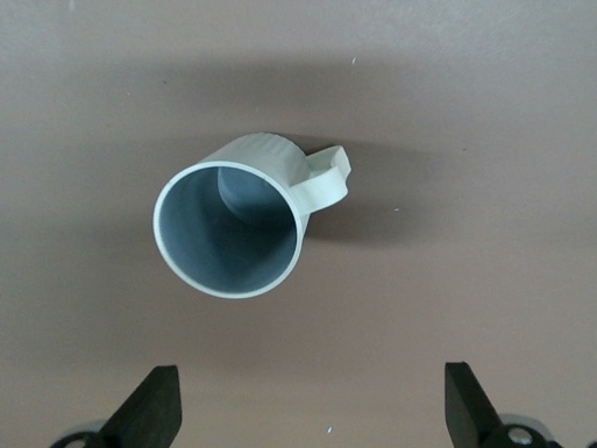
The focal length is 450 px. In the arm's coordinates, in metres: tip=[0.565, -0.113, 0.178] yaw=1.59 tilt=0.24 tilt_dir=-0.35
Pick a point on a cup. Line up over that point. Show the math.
Cup: pixel (248, 221)
Where the gripper would land: (348, 202)
Gap right in the image ≈ -0.077 m
Gap up in the image ≈ -0.016 m
Image right, in the arm's axes = (cos(yaw), sin(yaw)) = (cos(1.59), sin(1.59)) = (-0.019, 1.000)
Image up, in the arm's axes = (-sin(yaw), cos(yaw)) = (-1.000, -0.019)
Move = gap right × image right + gap up × image up = -0.077 × (-0.019, 1.000) + (-0.016) × (-1.000, -0.019) = (0.017, -0.077) m
Target = tip + move = (0.565, -0.113) + (0.017, -0.077) = (0.582, -0.190) m
Distance to move = √(0.017² + (-0.077)²) = 0.079 m
Already lined up (within 0.02 m)? 0.079 ≥ 0.02, so no
